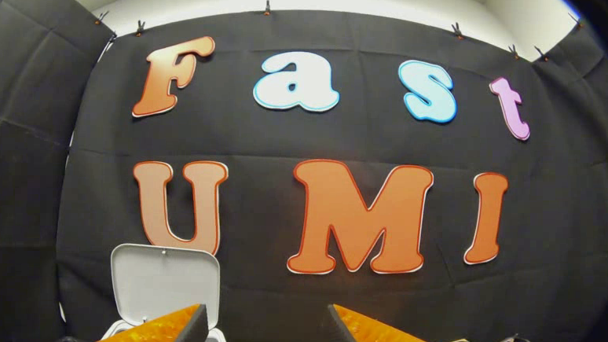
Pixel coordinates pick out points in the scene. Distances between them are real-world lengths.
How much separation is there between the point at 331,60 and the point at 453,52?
49.7cm

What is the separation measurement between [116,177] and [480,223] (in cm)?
117.6

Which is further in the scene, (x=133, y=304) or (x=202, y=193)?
(x=202, y=193)

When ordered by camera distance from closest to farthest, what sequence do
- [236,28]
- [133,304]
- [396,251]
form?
[133,304] → [396,251] → [236,28]

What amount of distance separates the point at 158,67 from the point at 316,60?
1.902 feet

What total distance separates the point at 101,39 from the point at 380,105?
1.240 m

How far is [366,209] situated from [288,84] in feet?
1.528

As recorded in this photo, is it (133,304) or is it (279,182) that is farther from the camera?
(279,182)

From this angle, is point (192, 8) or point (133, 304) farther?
point (192, 8)

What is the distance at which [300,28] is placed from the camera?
2.486 ft

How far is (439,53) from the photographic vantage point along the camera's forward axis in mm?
735

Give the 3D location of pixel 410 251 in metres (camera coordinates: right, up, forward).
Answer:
(0.304, -0.245, 0.624)

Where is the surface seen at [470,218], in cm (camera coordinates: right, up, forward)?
(49.8, -14.6, 61.3)

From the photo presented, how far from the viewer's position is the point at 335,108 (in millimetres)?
706

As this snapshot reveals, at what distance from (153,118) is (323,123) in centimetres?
55.4

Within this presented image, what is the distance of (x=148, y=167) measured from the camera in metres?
0.676

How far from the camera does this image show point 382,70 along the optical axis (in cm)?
72.3

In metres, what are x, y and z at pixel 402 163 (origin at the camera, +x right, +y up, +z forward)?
(0.280, 0.027, 0.674)

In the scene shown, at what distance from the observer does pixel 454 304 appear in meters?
0.564

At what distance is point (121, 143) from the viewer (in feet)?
2.313

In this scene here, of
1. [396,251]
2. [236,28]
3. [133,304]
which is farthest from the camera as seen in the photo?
[236,28]

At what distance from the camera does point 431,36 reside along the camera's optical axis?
748 millimetres

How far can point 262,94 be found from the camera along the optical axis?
2.351ft
